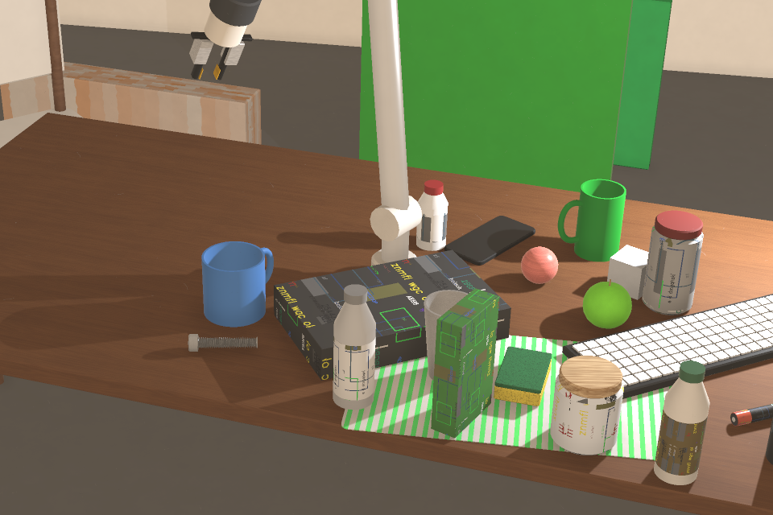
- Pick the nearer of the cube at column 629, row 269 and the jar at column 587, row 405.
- The jar
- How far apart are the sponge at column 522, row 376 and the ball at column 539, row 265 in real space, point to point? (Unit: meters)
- Approx. 0.28 metres
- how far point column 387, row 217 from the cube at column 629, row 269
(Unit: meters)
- Approx. 0.37 metres
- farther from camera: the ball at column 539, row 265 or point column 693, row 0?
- Point column 693, row 0
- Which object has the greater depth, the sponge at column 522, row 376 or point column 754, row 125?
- Point column 754, row 125
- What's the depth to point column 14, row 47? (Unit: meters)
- Approx. 3.26 metres
